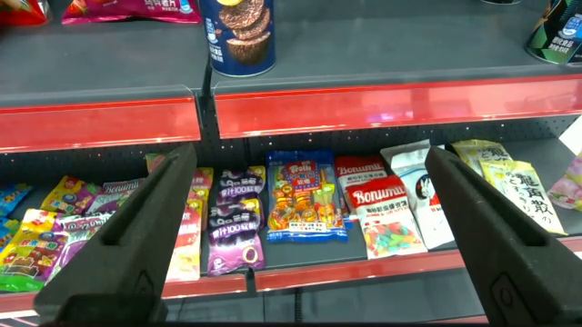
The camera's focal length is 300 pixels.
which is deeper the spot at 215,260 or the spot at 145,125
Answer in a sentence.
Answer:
The farther one is the spot at 215,260.
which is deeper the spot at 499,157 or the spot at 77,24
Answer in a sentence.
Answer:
The farther one is the spot at 499,157.
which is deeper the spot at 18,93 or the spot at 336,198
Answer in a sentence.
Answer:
The farther one is the spot at 336,198.
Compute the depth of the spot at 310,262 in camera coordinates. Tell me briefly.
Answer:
23.2 inches or so.
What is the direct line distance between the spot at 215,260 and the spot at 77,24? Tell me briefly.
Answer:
Best guess: 17.2 inches.
